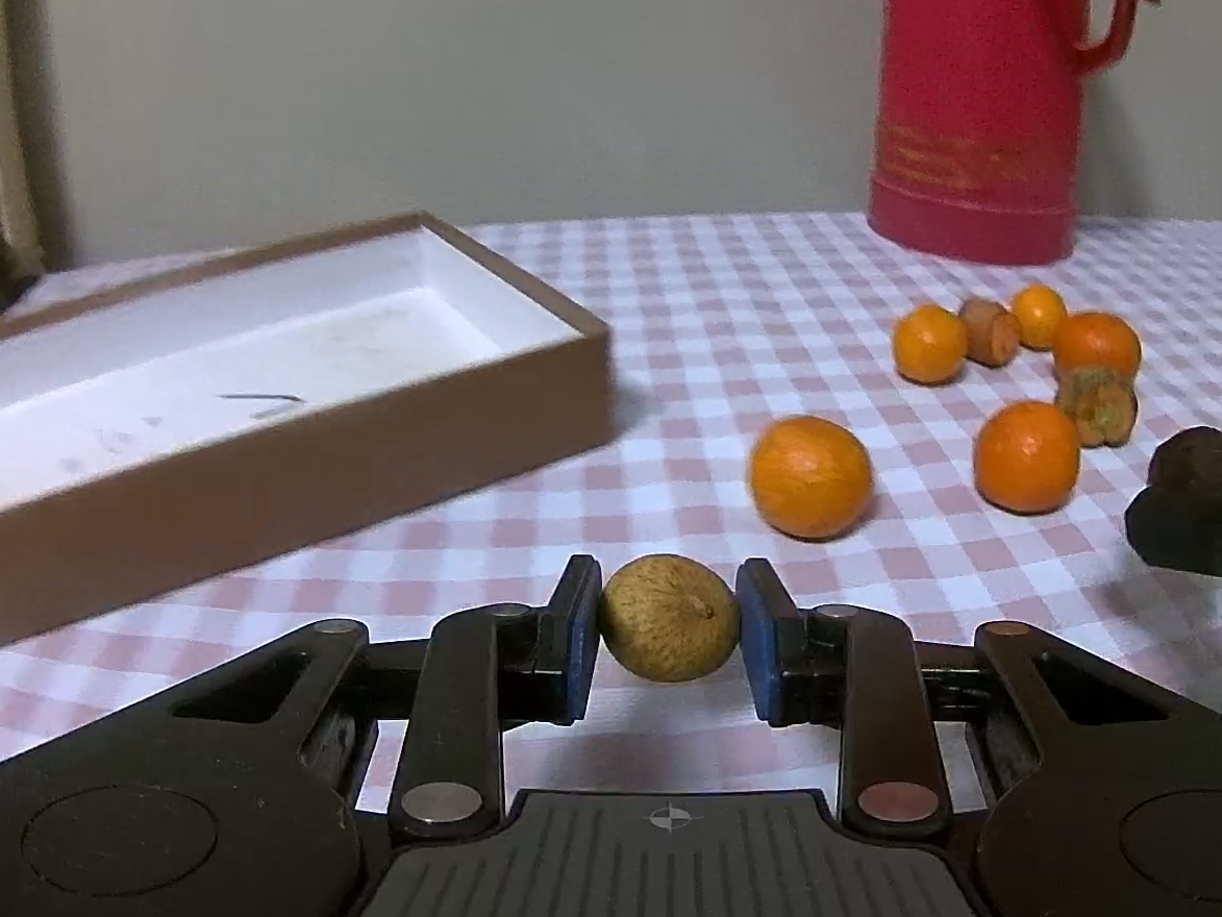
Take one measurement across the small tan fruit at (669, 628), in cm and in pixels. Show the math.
Physical size ≈ 2.4 cm
Edge pixels: (669, 554), (669, 684)
Size in pixels = 684 - 554 = 130 px
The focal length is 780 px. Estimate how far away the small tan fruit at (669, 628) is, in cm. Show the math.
Distance = focal length × physical size / size in pixels = 780 × 2.4 / 130 = 14.4 cm
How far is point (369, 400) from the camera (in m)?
0.225
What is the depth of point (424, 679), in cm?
8.4
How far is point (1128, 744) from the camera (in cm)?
6.3
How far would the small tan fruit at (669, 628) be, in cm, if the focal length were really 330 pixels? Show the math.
Distance = focal length × physical size / size in pixels = 330 × 2.4 / 130 = 6.1 cm
